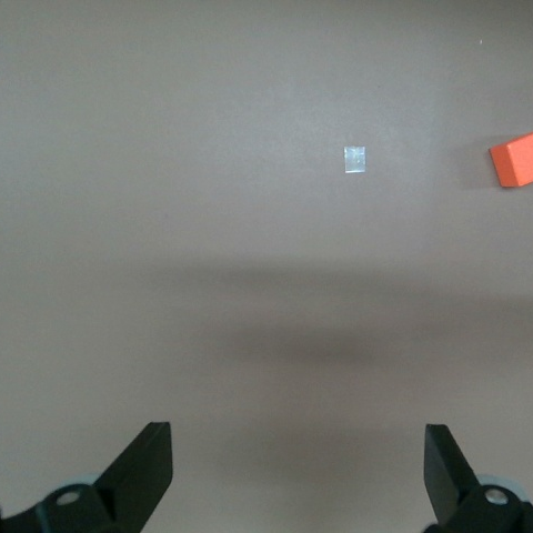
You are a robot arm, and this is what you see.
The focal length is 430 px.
The red block at pixel x=524, y=160 is the target. How far do I shift sideways and vertically to align, in inches? Reply in plain English. Answer: Correction is 9.0 inches to the right and 6.2 inches up.
How far ahead of the fingertips, in the direction they point, is the red block at pixel x=524, y=160, in inches? Reply in plain English. Answer: 12.7 inches along the approach axis.
